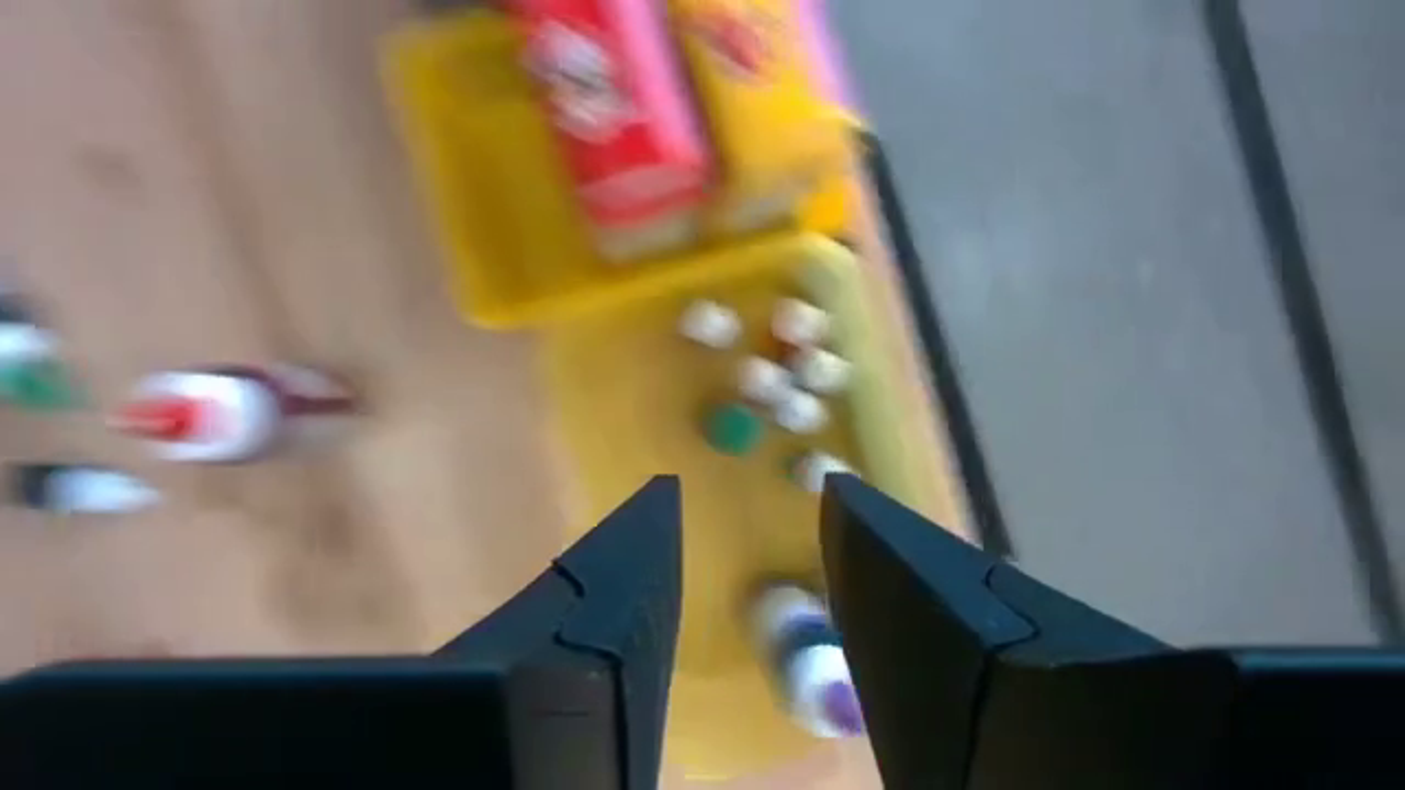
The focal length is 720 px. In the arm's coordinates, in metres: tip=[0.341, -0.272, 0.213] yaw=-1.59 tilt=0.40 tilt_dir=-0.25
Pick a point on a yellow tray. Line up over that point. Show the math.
Yellow tray: at (530, 273)
Where the gripper would land: (674, 446)
Gap right in the image ≈ -0.066 m
Gap up in the image ≈ 0.078 m
Image right, in the arm's axes = (cos(yaw), sin(yaw)) = (cos(-1.59), sin(-1.59)) = (-0.019, -1.000)
Image up, in the arm's axes = (-sin(yaw), cos(yaw)) = (1.000, -0.019)
Move = gap right × image right + gap up × image up = -0.066 × (-0.019, -1.000) + 0.078 × (1.000, -0.019) = (0.079, 0.065) m
New position = tip + move = (0.341, -0.272) + (0.079, 0.065) = (0.420, -0.207) m
Distance to move = √(0.079² + 0.065²) = 0.102 m
Lined up already (within 0.02 m)? 0.102 ≥ 0.02, so no
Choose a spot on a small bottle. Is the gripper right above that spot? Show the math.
Small bottle: at (216, 415)
Where the gripper would land: (674, 446)
Gap right in the image ≈ -0.155 m
Gap up in the image ≈ 0.015 m
Image right, in the arm's axes = (cos(yaw), sin(yaw)) = (cos(-1.59), sin(-1.59)) = (-0.019, -1.000)
Image up, in the arm's axes = (-sin(yaw), cos(yaw)) = (1.000, -0.019)
Move = gap right × image right + gap up × image up = -0.155 × (-0.019, -1.000) + 0.015 × (1.000, -0.019) = (0.018, 0.155) m
New position = tip + move = (0.341, -0.272) + (0.018, 0.155) = (0.359, -0.117) m
Distance to move = √(0.018² + 0.155²) = 0.156 m
Lined up (within 0.02 m)? 0.156 ≥ 0.02, so no
